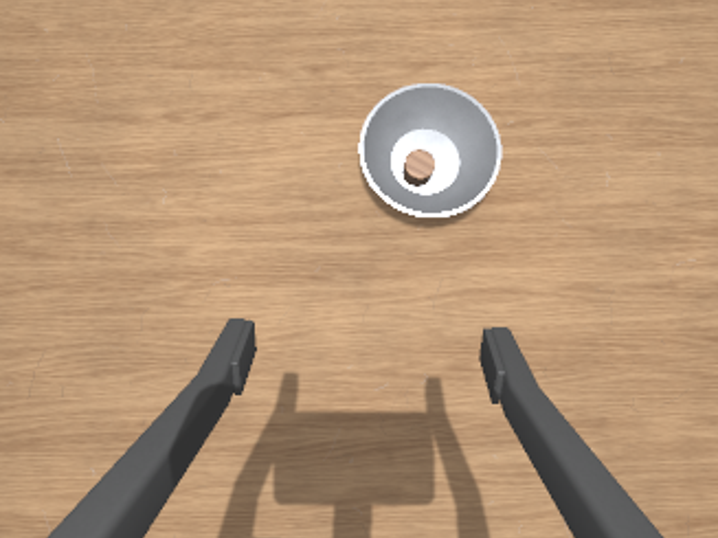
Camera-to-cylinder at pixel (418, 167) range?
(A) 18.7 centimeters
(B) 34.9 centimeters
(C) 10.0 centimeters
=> (B)
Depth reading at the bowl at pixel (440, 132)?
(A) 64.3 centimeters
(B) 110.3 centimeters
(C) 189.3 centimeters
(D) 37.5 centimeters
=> (D)
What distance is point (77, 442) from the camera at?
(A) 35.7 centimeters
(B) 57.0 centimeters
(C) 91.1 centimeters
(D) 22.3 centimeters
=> (A)
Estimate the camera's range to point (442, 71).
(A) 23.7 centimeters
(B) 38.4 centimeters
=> (B)
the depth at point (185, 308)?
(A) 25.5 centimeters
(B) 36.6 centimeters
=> (B)
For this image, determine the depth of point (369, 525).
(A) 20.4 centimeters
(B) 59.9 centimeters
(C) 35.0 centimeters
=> (C)
